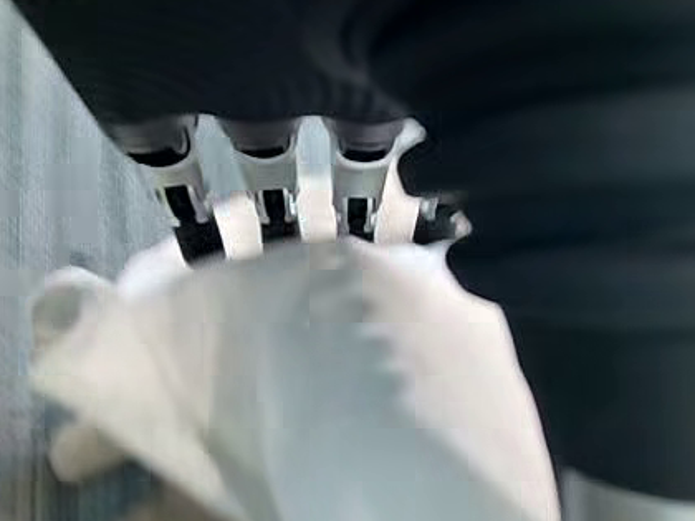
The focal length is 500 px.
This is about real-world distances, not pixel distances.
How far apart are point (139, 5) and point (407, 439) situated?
0.110 m

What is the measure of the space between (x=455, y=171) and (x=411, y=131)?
81 mm

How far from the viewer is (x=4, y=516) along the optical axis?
46.2 centimetres

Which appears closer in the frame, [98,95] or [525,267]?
[525,267]

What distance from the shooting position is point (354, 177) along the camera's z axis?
5.60 inches

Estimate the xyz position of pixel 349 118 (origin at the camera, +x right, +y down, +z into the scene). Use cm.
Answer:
(0.0, -2.6, 9.5)

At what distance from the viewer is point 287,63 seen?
81 millimetres

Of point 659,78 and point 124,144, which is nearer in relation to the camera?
point 659,78

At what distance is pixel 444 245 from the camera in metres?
0.171

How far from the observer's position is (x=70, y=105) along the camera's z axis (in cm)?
62.3

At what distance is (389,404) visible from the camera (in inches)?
5.32

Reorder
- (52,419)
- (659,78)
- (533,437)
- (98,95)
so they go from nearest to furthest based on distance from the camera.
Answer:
1. (659,78)
2. (98,95)
3. (533,437)
4. (52,419)

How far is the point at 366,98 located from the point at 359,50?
0.059 ft

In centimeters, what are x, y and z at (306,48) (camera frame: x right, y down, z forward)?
(-0.6, -3.1, 7.7)

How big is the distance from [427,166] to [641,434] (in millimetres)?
44

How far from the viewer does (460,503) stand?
0.389 feet

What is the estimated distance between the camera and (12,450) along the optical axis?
1.585 feet

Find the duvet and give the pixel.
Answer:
[361, 429]
